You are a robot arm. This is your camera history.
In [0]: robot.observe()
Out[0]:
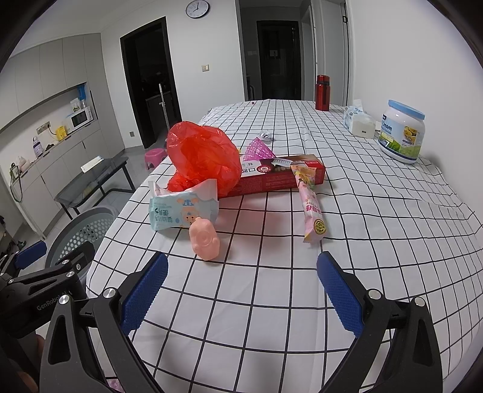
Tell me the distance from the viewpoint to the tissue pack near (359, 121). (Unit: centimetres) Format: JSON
{"result_cm": 47}
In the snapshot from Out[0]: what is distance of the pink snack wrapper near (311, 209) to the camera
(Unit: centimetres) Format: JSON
{"result_cm": 22}
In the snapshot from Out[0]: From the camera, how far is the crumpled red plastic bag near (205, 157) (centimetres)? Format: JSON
{"result_cm": 19}
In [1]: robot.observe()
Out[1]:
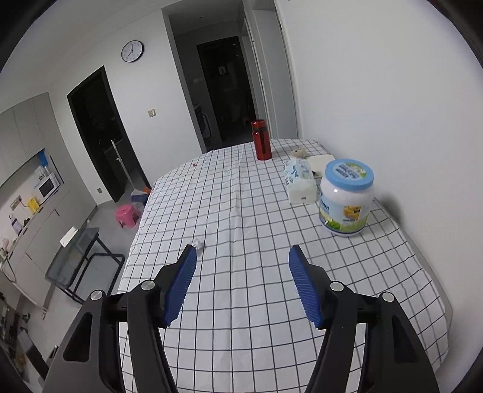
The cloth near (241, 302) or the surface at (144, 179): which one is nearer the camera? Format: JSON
{"result": "cloth near (241, 302)"}
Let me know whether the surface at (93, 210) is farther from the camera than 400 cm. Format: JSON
{"result": false}
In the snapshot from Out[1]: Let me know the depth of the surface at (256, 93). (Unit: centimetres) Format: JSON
{"result_cm": 282}
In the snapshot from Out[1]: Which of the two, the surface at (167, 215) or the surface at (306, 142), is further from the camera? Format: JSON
{"result": "surface at (306, 142)"}
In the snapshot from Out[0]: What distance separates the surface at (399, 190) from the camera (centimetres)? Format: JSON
{"result_cm": 28}
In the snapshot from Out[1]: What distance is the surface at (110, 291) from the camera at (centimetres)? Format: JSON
{"result_cm": 125}
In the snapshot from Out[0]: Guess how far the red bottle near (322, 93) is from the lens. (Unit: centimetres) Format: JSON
{"result_cm": 71}
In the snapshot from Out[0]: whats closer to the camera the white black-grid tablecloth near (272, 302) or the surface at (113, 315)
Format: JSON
{"result": "surface at (113, 315)"}
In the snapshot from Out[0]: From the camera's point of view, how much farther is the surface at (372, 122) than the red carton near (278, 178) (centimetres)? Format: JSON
{"result_cm": 16}
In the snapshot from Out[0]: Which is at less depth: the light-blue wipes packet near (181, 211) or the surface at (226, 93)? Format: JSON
{"result": "light-blue wipes packet near (181, 211)"}
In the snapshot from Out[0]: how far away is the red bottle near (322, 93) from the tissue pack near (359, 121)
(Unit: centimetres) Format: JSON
{"result_cm": 36}
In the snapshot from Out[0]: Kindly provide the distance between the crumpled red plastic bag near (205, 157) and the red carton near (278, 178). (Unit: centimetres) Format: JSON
{"result_cm": 14}
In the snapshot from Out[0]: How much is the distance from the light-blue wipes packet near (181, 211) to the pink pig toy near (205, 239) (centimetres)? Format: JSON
{"result_cm": 5}
